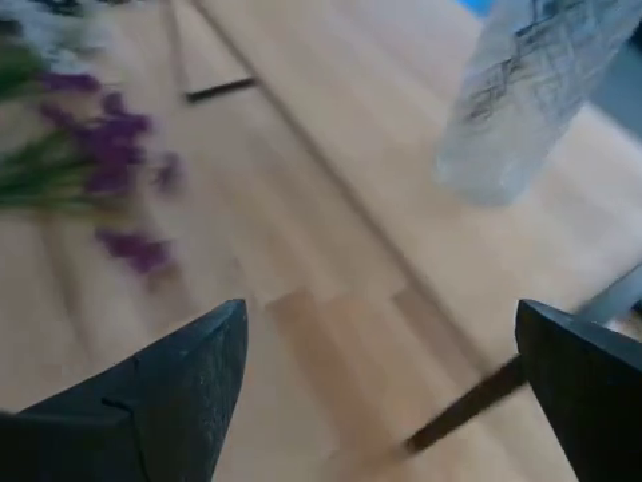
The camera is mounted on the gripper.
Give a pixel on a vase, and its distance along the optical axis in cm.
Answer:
column 541, row 81, 17 cm
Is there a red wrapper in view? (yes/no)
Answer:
no
